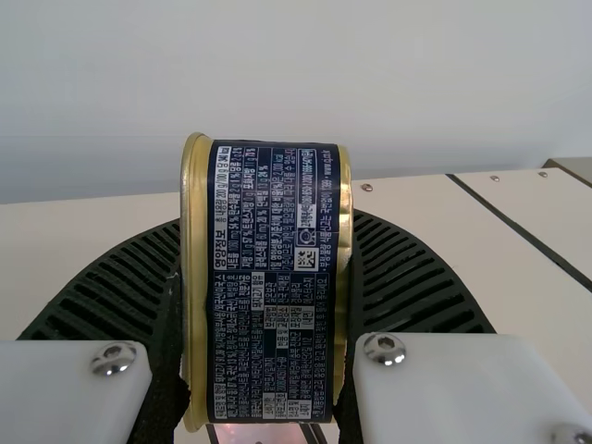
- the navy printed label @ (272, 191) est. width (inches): 1.4
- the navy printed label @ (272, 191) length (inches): 3.2
